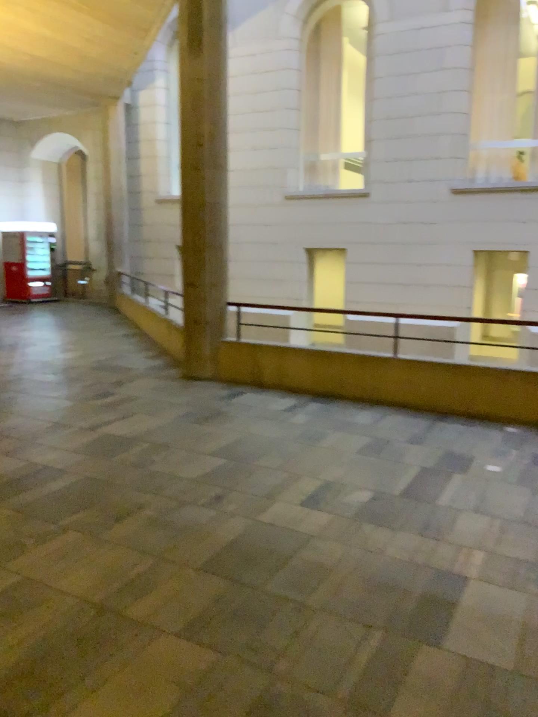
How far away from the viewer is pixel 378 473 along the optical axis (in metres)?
4.16

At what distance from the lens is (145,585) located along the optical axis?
8.99 ft

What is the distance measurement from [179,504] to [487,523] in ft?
5.89

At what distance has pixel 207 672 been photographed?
219 centimetres

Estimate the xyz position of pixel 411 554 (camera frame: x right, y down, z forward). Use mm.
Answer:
(737, 1044, 3068)

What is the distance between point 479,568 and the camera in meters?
2.94

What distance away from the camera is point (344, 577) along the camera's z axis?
285 centimetres

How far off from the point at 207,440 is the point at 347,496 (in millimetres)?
1427

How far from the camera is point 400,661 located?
7.44ft

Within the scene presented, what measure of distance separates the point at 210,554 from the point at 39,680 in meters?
1.04

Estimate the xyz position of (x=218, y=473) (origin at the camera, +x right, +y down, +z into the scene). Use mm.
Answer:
(-338, 841, 4105)

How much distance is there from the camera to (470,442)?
488cm

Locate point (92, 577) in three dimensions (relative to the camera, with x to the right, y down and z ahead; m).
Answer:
(-0.82, 1.06, 2.80)

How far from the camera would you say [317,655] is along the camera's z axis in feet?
7.53

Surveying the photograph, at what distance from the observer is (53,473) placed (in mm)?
4023

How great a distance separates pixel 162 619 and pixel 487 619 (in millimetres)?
1367
